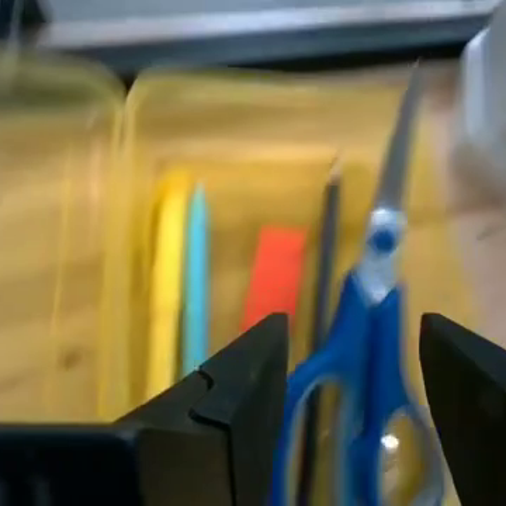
[INFO] L/R of the yellow marker w.r.t. gripper: left
[INFO] the yellow marker distance along gripper axis (millimetres): 64
